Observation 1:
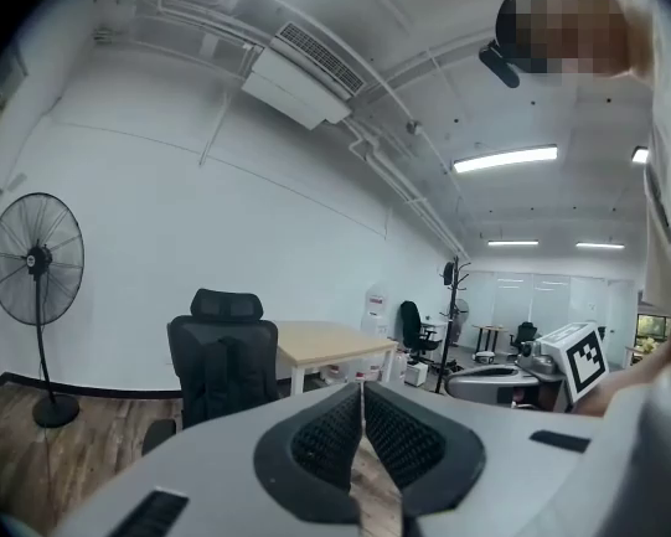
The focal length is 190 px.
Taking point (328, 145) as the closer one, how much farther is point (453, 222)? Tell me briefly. Roughly 1.94 metres.
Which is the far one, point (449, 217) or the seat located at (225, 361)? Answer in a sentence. I'd go with point (449, 217).
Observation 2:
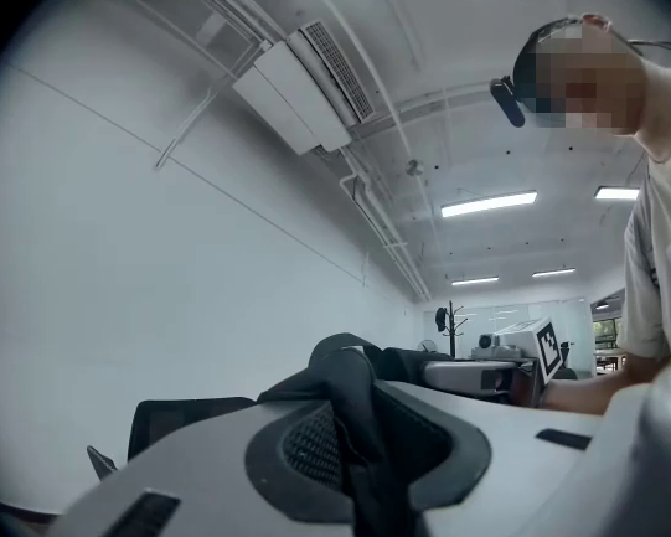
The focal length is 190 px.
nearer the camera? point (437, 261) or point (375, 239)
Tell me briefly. Closer: point (375, 239)
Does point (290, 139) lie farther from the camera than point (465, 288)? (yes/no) no
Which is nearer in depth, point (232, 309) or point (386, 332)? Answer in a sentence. I'd say point (232, 309).
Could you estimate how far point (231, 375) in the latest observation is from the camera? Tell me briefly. Maybe 1.06 metres.
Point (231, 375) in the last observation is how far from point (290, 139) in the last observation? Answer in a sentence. The distance is about 1.94 metres.
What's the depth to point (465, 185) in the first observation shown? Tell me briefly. About 3.15 metres from the camera.
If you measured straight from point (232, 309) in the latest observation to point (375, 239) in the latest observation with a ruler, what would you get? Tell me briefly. About 2.83 metres apart.
